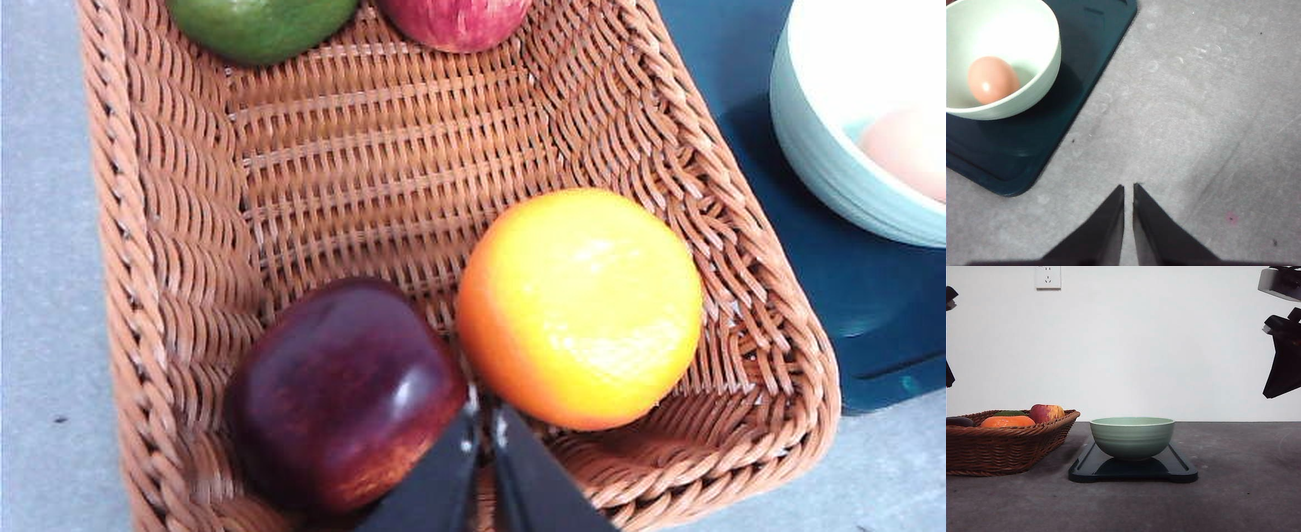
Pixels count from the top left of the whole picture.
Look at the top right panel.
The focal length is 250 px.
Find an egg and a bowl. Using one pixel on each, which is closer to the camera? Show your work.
Egg: pixel (993, 80), depth ~ 22.0 cm
Bowl: pixel (1040, 49), depth ~ 25.6 cm
Compare the depths: 22.0 < 25.6
Answer: egg
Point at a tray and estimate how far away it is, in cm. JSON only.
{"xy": [1012, 150], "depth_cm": 24.1}
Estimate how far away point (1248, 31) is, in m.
0.28
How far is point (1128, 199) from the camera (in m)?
0.22
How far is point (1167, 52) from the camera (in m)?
0.28
